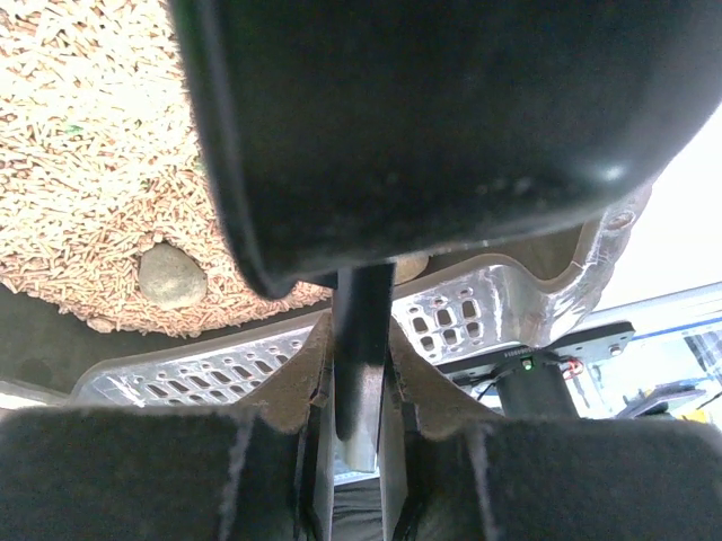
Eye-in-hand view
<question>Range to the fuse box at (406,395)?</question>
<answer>not in this picture</answer>
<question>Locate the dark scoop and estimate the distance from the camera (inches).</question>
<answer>(428,112), 1.8 inches</answer>
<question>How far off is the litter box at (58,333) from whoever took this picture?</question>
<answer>8.3 inches</answer>
